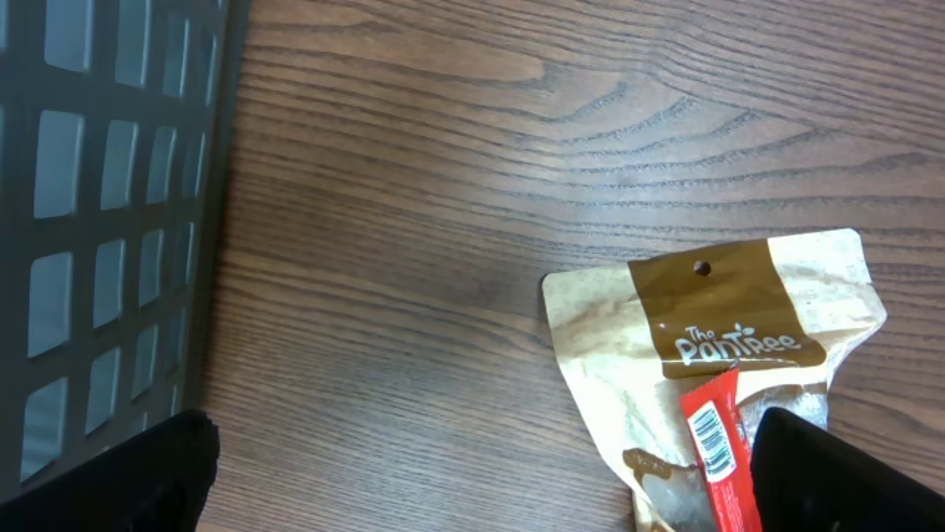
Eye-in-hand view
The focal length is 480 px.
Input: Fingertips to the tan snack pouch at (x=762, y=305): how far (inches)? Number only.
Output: 7.7
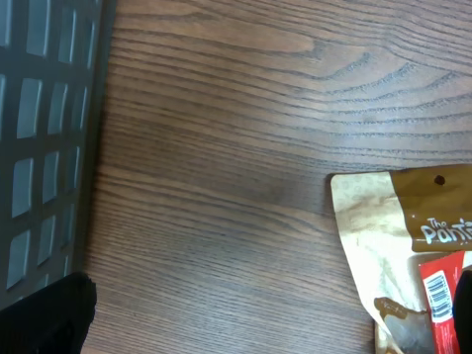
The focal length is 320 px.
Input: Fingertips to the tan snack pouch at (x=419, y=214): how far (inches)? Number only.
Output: 6.7
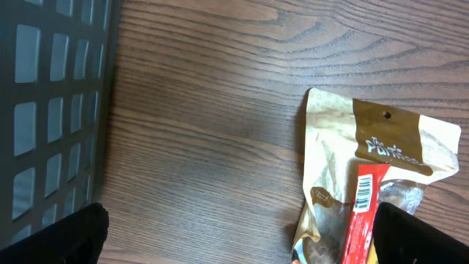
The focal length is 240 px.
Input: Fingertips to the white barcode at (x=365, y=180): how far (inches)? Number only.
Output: 5.9
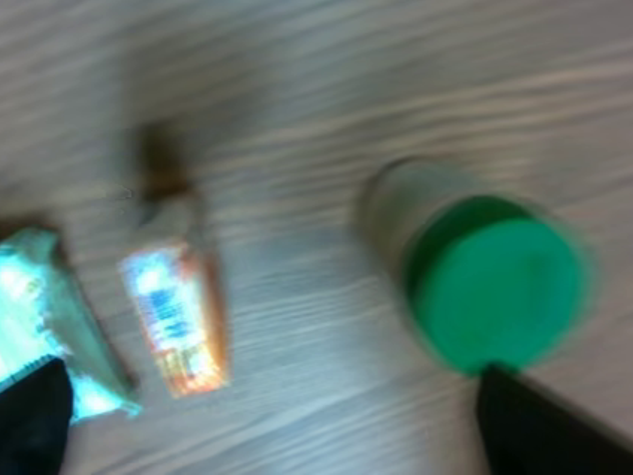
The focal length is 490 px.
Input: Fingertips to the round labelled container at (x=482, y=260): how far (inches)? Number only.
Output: 4.0
